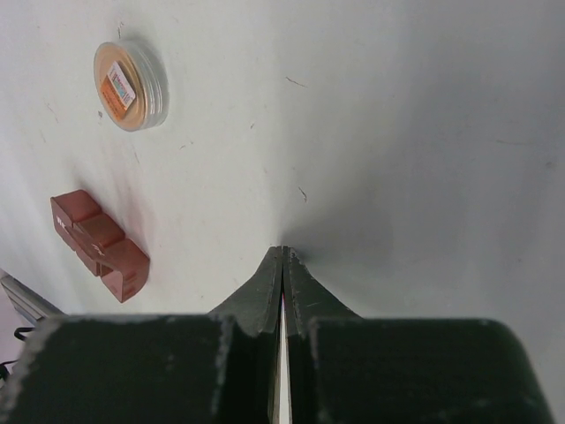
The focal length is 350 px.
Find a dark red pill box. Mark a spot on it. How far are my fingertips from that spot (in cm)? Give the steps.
Where the fingertips would meet: at (283, 253), depth: about 14.9 cm
Dark red pill box: at (91, 233), depth: about 23.3 cm
Ahead = object depth - fingertip depth = 23.3 - 14.9 = 8.4 cm
Right of the fingertips: about -13.1 cm
Down from the fingertips: about -0.4 cm
Straight-line distance = sqrt(ahead^2 + right^2 + down^2) = sqrt(8.4^2 + (-13.1)^2 + (-0.4)^2) = 15.6 cm
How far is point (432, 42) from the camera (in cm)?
8.9
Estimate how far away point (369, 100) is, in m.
0.105
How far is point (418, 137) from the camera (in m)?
0.101
